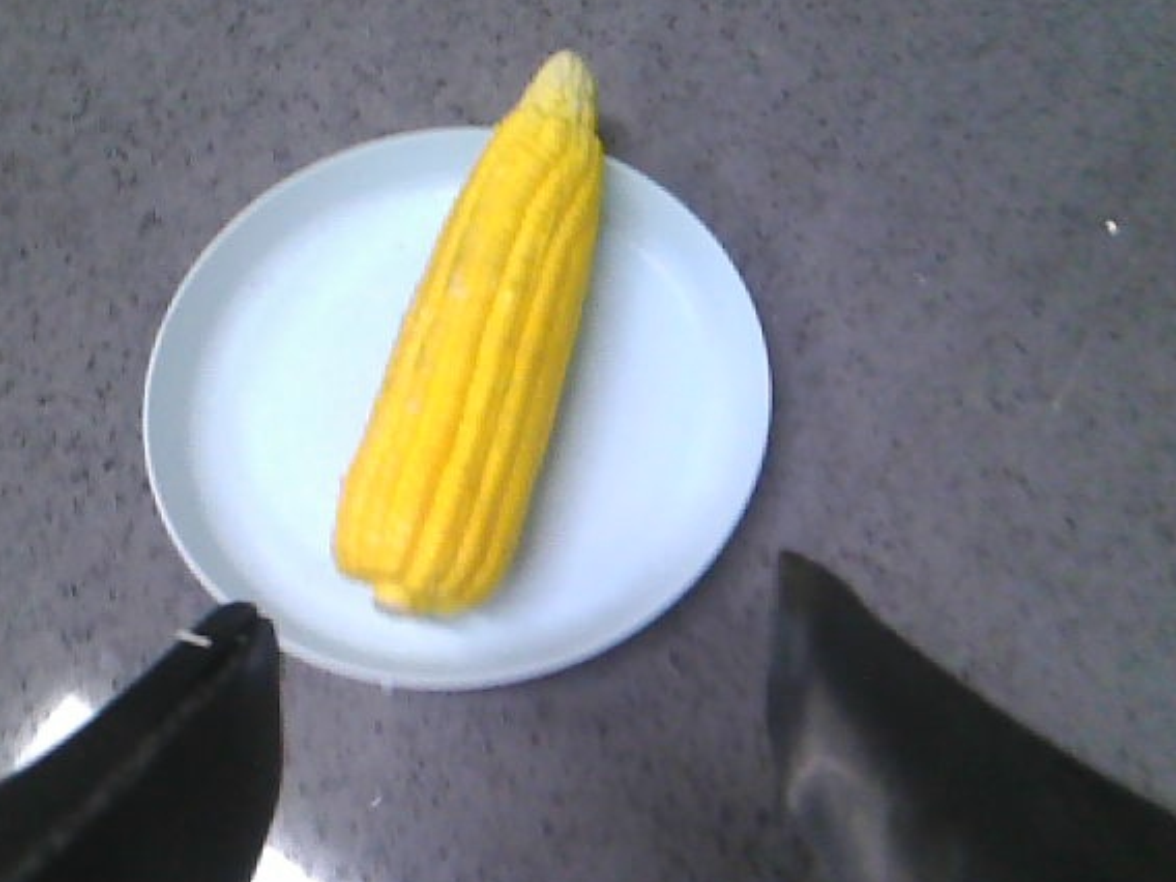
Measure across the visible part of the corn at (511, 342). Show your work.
Physical size ≈ 4.8 cm
Opposite edges: (411, 305), (568, 363)
Size in the image = sqrt((568 - 411)^2 + (363 - 305)^2) = 167 px
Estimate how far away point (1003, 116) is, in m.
0.357
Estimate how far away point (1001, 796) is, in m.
0.073
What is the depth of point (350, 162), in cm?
33.9
